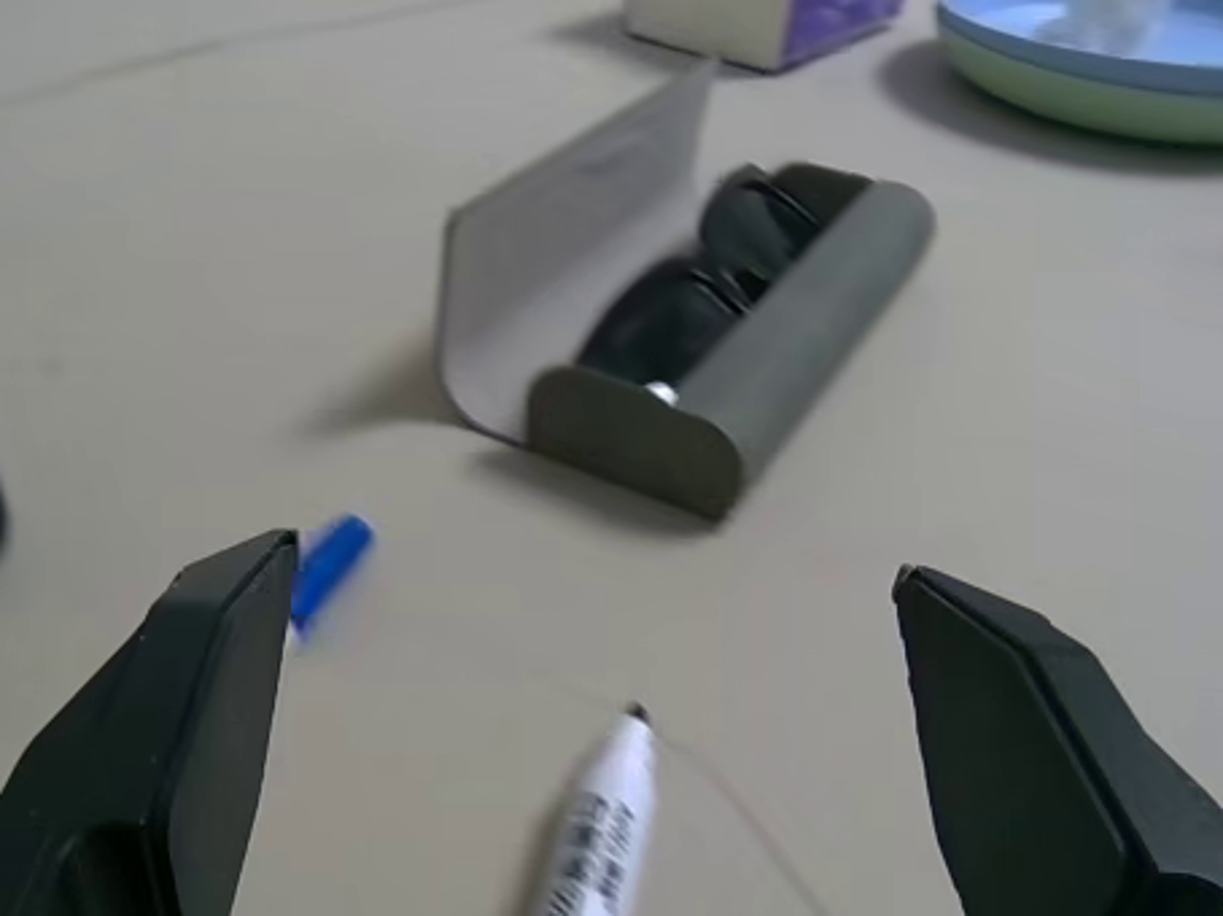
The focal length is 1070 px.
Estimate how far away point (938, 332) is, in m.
0.31
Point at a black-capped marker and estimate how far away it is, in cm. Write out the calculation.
Pixel: (585, 858)
Edges: (553, 854), (636, 880)
Size in the image = √((636 - 553)² + (880 - 854)²) = 87 px
True size ≈ 1.4 cm
Distance from the camera = focal length · true size / size in the image = 1070 · 1.4 / 87 = 17.2 cm
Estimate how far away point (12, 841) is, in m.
0.07
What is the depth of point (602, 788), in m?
0.18
